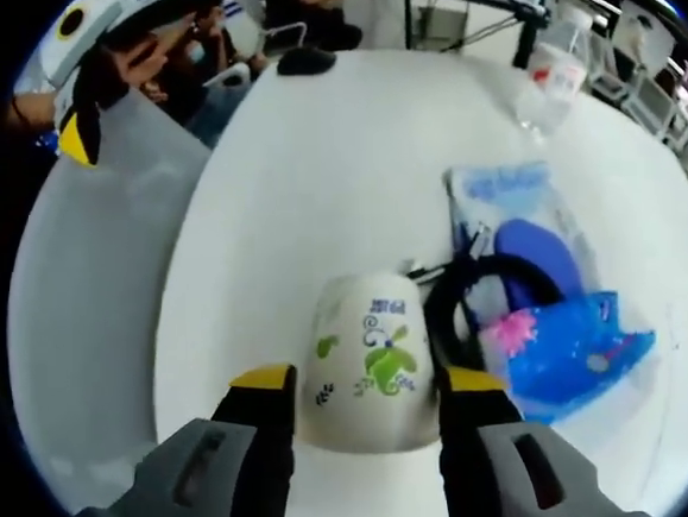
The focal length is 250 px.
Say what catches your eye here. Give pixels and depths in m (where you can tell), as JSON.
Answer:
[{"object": "black cable", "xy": [460, 295]}, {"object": "white tissue pack", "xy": [370, 361], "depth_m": 0.093}]

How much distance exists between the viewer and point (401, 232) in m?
0.18

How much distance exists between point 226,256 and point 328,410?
6.03 inches

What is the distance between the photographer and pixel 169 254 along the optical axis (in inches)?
8.86

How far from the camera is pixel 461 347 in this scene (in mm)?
132

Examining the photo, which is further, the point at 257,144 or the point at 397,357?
the point at 257,144

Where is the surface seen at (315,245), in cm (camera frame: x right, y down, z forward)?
(-2.1, -1.0, 18.5)

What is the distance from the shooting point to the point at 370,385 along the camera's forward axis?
0.09 metres

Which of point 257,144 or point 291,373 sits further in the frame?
point 257,144

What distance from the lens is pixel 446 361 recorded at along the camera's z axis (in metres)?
0.13

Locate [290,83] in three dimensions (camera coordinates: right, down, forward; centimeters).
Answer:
(-8.2, -24.9, 29.4)

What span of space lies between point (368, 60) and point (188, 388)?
0.46 metres

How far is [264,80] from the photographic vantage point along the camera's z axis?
31.4 centimetres

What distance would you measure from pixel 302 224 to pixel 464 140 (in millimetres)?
176

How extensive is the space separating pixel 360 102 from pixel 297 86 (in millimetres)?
109

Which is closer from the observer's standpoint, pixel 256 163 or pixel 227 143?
pixel 256 163

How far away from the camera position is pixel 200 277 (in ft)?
0.62

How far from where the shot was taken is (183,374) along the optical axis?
0.520 feet
